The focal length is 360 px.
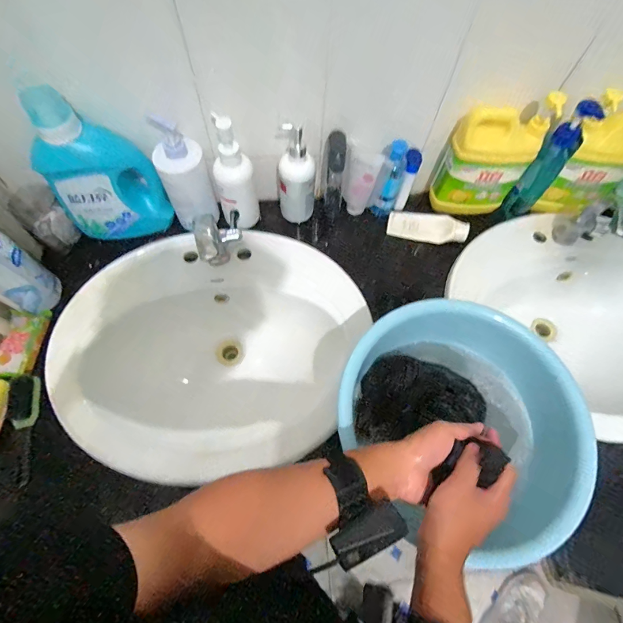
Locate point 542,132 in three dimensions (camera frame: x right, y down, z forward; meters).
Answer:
(0.379, -0.295, 0.590)

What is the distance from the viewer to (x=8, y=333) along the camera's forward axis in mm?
595

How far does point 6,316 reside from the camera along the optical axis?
23.47 inches

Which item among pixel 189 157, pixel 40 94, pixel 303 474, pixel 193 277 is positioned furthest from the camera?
pixel 193 277

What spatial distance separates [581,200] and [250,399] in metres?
0.76

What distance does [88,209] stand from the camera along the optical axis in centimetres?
62.7

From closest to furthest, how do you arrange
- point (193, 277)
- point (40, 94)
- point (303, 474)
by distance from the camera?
1. point (303, 474)
2. point (40, 94)
3. point (193, 277)

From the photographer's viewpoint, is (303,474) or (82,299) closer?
(303,474)

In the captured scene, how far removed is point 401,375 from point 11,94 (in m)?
0.74

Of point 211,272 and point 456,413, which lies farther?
point 211,272

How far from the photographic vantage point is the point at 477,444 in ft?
1.33

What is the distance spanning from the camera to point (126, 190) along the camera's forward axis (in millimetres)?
624

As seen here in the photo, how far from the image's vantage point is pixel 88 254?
2.306 ft

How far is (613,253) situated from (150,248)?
3.049 feet

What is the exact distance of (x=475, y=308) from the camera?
52.7 cm

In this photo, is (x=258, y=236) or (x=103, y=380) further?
(x=258, y=236)

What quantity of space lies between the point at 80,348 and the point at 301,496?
470mm

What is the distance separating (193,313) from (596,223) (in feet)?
2.56

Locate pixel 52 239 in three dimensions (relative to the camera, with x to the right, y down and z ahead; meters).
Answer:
(-0.461, -0.129, 0.641)

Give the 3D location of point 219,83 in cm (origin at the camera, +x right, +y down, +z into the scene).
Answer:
(-13.9, -34.6, 54.6)

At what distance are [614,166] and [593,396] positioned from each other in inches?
17.89

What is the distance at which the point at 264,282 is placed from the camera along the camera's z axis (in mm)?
713

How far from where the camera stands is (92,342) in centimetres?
61.6
